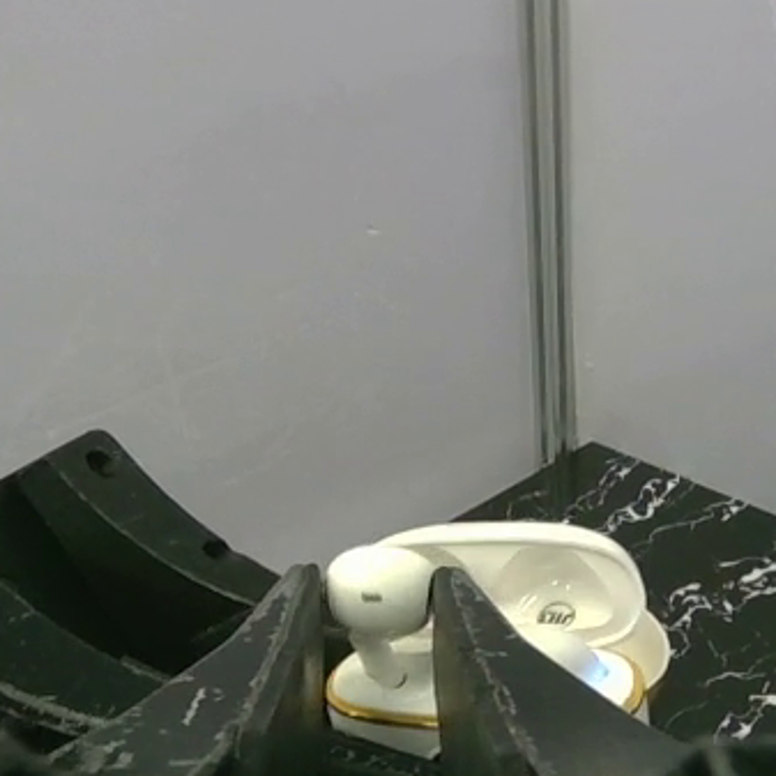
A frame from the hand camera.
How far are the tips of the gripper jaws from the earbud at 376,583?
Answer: 0.7 cm.
